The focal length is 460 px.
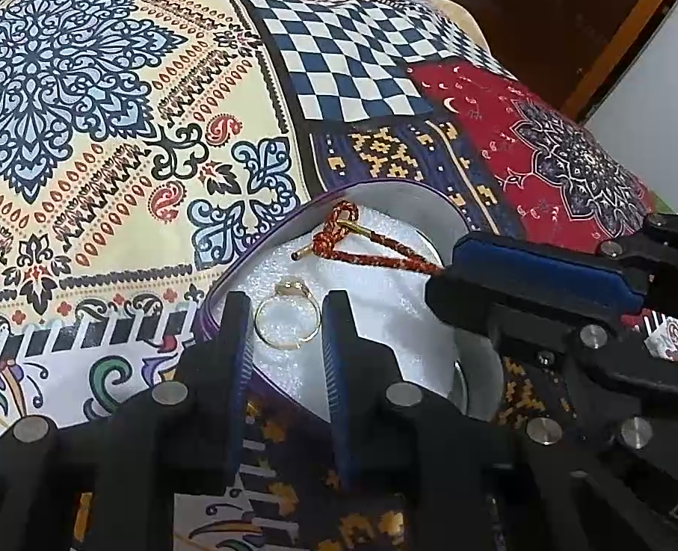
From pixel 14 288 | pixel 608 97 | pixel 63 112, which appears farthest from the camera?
pixel 608 97

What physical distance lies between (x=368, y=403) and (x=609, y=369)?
0.05 m

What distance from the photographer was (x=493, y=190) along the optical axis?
0.22 meters

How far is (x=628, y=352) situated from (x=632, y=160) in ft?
3.80

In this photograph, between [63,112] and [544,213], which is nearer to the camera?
[63,112]

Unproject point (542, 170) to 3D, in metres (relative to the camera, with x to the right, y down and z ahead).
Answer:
(0.114, -0.054, 0.234)

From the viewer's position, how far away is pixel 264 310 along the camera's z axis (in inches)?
5.62

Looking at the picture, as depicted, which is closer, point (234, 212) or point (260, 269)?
point (260, 269)

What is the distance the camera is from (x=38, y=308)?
130 millimetres

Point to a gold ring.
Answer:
(284, 312)

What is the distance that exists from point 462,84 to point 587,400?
0.23 metres

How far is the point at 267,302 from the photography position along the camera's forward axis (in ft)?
0.47

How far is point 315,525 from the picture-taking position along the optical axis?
13.7 centimetres

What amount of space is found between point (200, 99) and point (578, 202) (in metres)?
0.20

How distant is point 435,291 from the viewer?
12.2 centimetres

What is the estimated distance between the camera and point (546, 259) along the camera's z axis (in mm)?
118

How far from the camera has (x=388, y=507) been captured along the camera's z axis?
0.15m

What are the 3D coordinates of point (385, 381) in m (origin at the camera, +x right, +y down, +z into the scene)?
(0.010, 0.022, 0.093)
